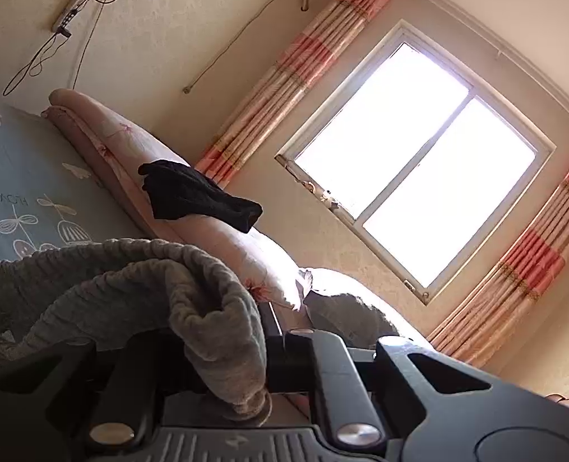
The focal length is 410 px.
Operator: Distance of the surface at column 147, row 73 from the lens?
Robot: 230.0 centimeters
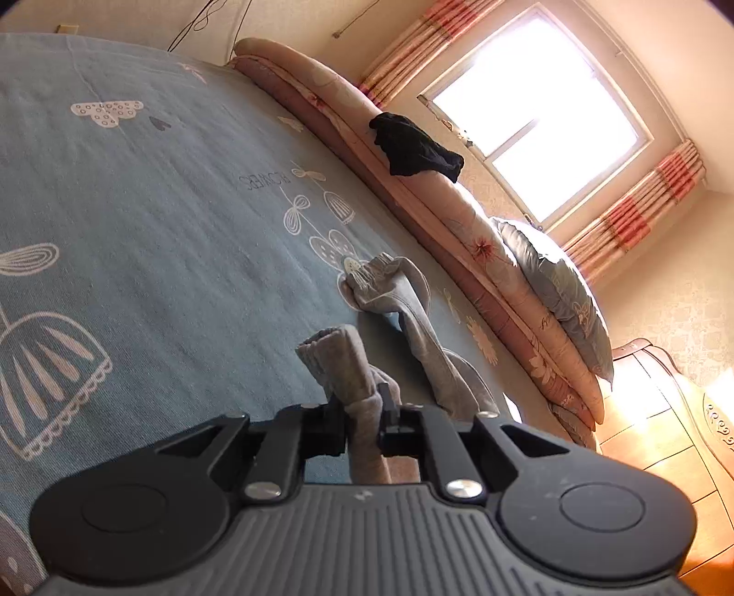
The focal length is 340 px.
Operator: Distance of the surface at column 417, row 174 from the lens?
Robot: 91.3 centimeters
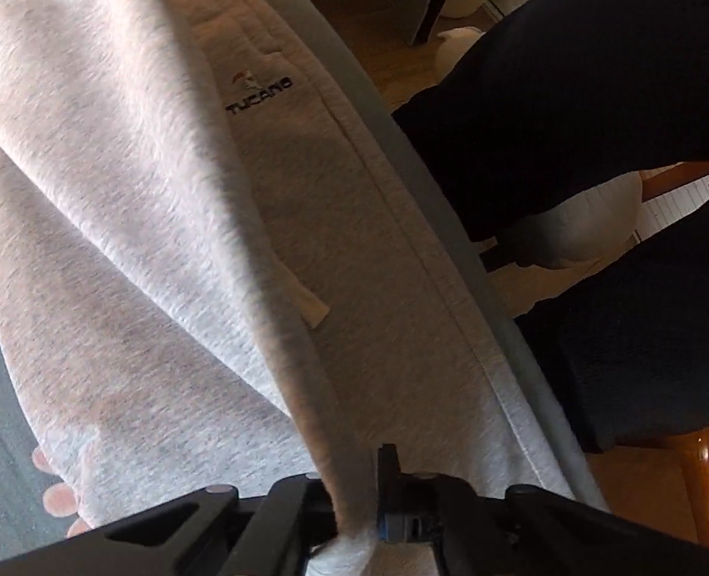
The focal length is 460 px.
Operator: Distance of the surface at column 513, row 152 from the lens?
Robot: 32.1 centimeters
